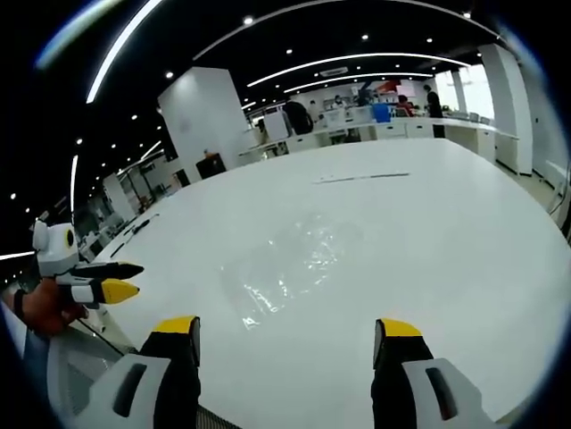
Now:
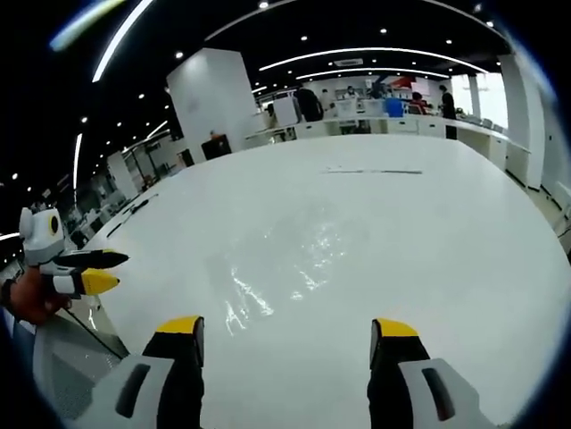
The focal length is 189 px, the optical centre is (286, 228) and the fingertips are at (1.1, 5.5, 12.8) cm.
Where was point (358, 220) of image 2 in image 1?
[352, 225]
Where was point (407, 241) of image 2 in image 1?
[399, 239]
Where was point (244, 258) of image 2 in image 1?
[248, 268]
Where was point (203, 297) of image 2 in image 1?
[213, 304]
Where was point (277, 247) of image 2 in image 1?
[279, 256]
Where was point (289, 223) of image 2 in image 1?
[288, 234]
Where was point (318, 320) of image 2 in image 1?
[320, 318]
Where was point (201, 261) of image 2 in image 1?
[208, 273]
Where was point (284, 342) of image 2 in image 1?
[290, 339]
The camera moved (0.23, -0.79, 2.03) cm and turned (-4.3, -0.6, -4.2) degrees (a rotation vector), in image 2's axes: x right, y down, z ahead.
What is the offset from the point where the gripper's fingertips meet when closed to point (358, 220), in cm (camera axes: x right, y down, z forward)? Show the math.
In image 1: (352, 225)
Lens distortion: small
Without the rotation = (352, 225) rotated by (4.3, 0.6, 4.2) degrees = (355, 216)
Parallax in y = 216 - 220 = -4 px, too small to triangulate
Depth: about 29.9 cm
Right of the camera: about 12.0 cm
Down from the camera: about -1.3 cm
From the fingertips = (right, down, depth) - fingertips = (12.0, -1.3, 29.9) - (1.1, 5.5, 12.8) = (10.9, -6.8, 17.1) cm
Between the fingers? no
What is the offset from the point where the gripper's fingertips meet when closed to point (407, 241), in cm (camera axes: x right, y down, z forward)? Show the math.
In image 1: (399, 239)
Lens distortion: too large to triangulate
Depth: about 23.1 cm
Right of the camera: about 17.4 cm
Down from the camera: about 1.9 cm
From the fingertips = (right, down, depth) - fingertips = (17.4, 1.9, 23.1) - (1.1, 5.5, 12.8) = (16.3, -3.6, 10.3) cm
Between the fingers? no
